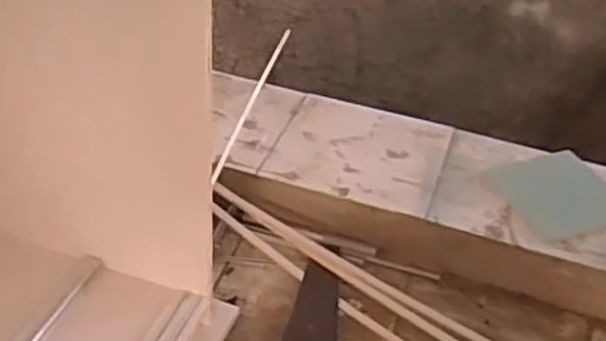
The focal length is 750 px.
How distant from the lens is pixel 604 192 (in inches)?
51.90

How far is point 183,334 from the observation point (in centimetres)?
103.6

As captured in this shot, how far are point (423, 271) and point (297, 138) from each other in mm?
339

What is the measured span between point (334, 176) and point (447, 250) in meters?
0.235

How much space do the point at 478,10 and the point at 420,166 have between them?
1570mm

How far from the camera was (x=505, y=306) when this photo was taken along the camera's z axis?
1275mm

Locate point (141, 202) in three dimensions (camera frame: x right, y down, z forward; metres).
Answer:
(-0.232, 0.047, 1.058)

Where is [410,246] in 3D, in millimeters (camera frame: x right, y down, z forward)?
(187, 135, 1307)

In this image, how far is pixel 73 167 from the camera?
1069 millimetres

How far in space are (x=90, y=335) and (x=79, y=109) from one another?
31.3 centimetres

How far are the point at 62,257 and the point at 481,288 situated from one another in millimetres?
703

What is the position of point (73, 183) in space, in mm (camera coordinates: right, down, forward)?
(-337, 21, 1082)

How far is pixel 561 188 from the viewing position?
1318 mm

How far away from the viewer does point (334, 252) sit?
4.194ft

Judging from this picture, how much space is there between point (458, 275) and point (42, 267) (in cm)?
69.5

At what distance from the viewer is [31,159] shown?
1.081 m

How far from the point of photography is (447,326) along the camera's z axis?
1.212 metres

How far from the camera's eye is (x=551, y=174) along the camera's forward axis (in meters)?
1.339
